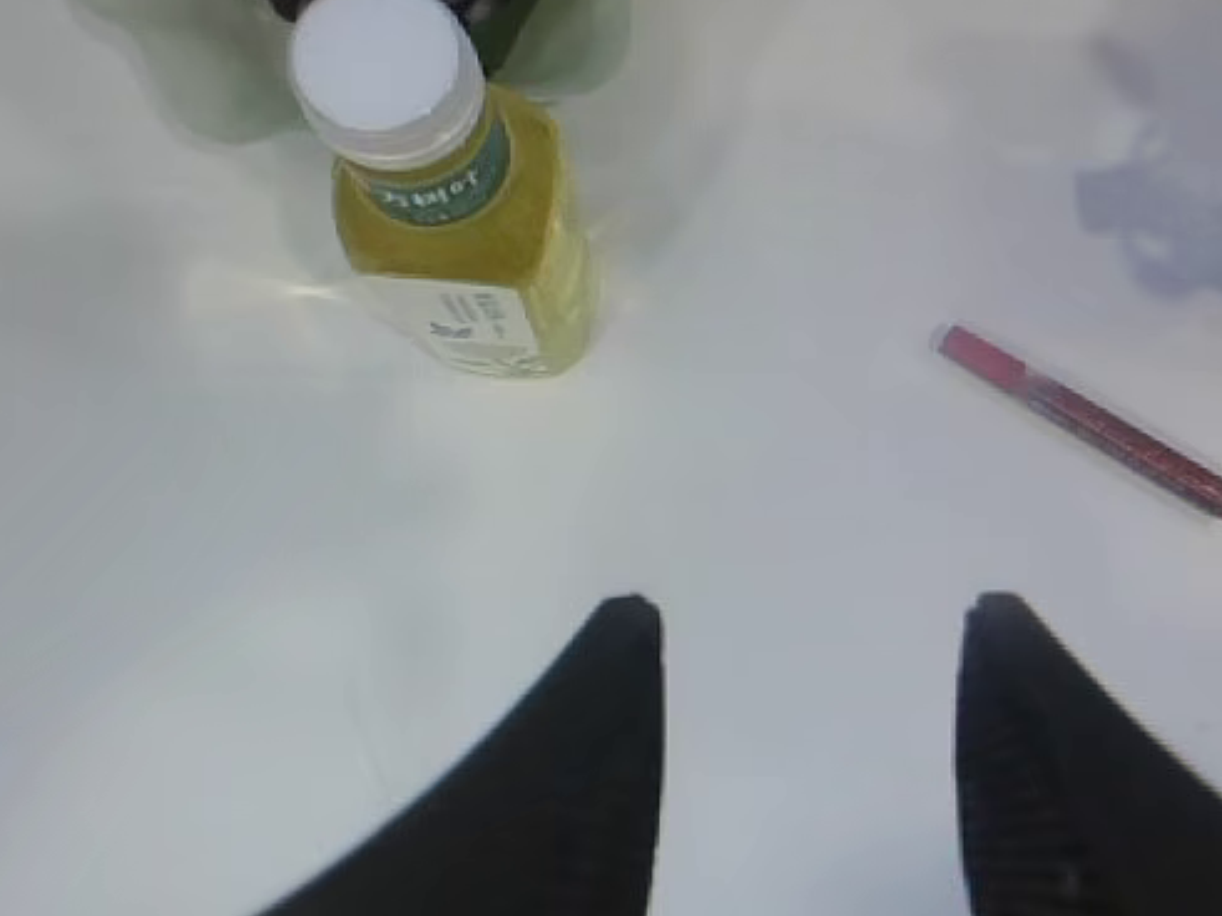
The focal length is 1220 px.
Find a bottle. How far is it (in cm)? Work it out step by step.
Position in the image: (459, 230)
Opposite edges: (337, 213), (558, 144)
Span in pixels = sqrt((558 - 337)^2 + (213 - 144)^2) = 232 px
Physical span: about 6.3 cm
Distance from the camera = focal length * physical span / span in pixels = 1220 * 6.3 / 232 = 33.1 cm
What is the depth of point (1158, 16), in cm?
52.4
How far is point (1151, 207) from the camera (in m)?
0.503
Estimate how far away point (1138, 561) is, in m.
0.469
